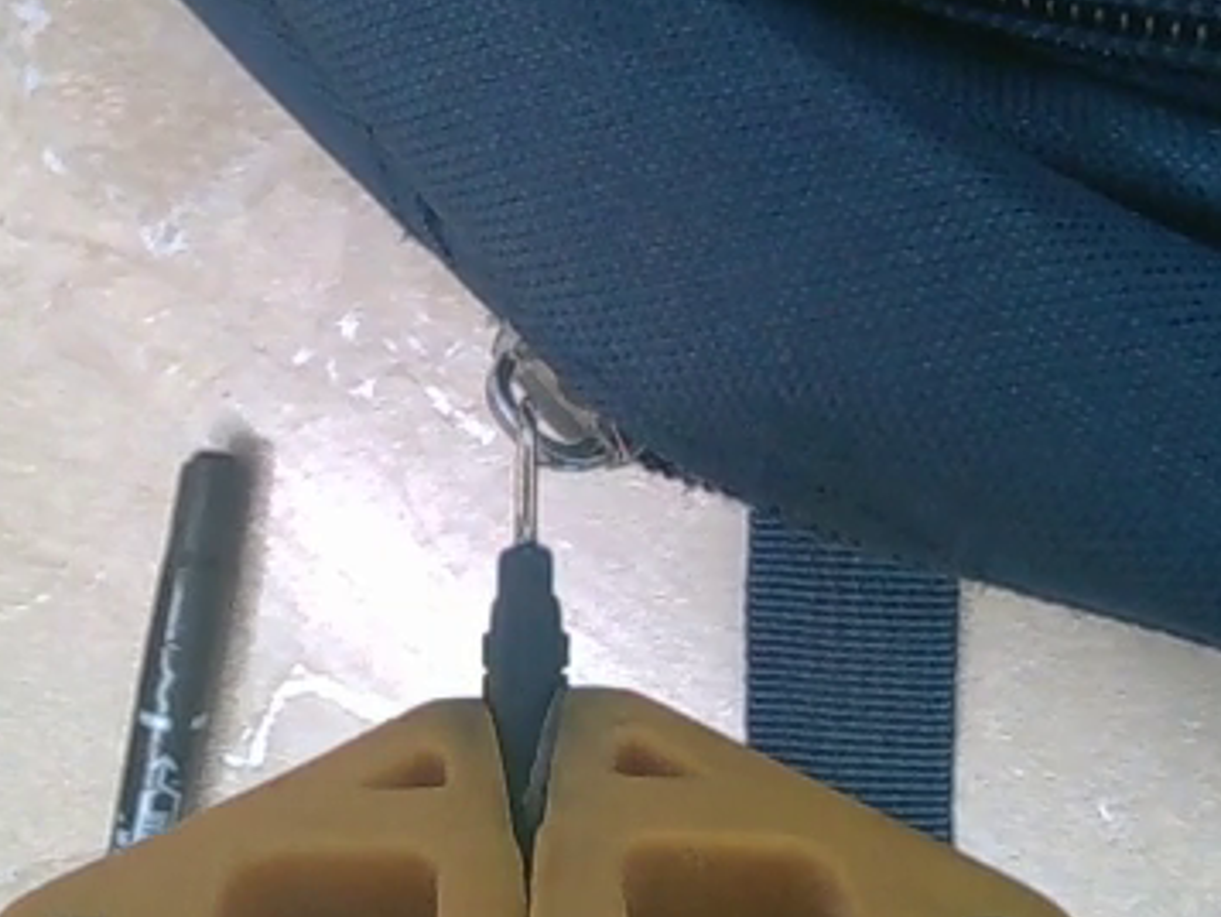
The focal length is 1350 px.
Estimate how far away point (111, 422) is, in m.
0.187
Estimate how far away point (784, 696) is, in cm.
15.6
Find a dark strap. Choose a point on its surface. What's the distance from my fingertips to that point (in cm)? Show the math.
Where the fingertips would meet: at (538, 765), depth: about 9.4 cm
Dark strap: at (853, 631), depth: about 15.3 cm
Forward = object depth - fingertip depth = 15.3 - 9.4 = 5.9 cm
Right of the fingertips: about 3.6 cm
Down from the fingertips: about 0.6 cm
Total distance = sqrt(forward^2 + right^2 + down^2) = sqrt(5.9^2 + 3.6^2 + 0.6^2) = 6.9 cm
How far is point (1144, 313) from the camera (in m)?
0.110
